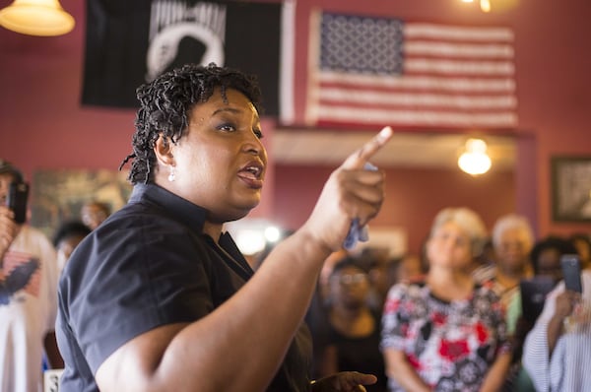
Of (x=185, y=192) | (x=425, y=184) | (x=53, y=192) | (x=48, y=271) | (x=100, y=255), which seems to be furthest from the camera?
(x=425, y=184)

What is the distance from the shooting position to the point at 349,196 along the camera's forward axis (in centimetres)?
108

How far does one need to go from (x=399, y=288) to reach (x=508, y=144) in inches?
192

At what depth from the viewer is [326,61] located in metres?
6.24

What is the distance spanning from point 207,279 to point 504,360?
2894 mm

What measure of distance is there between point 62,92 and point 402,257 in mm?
3905

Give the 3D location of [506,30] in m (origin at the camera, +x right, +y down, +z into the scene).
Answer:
(1.93, -1.51, 6.37)

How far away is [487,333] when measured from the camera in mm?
3711

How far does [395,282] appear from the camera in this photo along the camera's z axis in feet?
23.2

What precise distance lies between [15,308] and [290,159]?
8.86 meters

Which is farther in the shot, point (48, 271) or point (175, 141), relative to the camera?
point (48, 271)

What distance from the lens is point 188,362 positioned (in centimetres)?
102

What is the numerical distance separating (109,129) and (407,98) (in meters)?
2.65

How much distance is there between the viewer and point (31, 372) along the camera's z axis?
311 centimetres

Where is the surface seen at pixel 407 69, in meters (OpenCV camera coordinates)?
(1.01, -1.14, 6.30)

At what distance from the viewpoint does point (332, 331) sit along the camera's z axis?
4.43 metres

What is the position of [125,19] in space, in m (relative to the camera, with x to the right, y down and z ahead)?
(-1.42, -1.47, 5.82)

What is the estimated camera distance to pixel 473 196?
12.5m

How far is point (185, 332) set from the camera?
41.1 inches

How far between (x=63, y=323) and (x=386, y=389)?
3455 mm

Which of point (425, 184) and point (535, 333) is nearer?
point (535, 333)

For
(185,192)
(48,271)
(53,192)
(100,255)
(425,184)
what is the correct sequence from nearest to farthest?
(100,255) < (185,192) < (48,271) < (53,192) < (425,184)

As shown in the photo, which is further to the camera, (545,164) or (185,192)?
(545,164)
